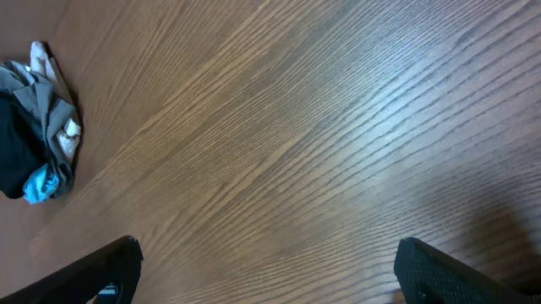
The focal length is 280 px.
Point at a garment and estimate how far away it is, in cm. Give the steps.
Location: (40, 187)
Endpoints: (26, 199), (53, 172)
Size in pixels = √((53 - 26)² + (199 - 172)²) = 38 px
Real size ≈ 8.5 cm
Depth = focal length · real size / size in pixels = 280 · 8.5 / 38 = 62.6 cm
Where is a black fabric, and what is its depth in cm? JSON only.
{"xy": [23, 157], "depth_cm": 54.2}
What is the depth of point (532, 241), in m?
0.21
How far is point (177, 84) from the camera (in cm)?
42.3
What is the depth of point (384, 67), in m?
0.26
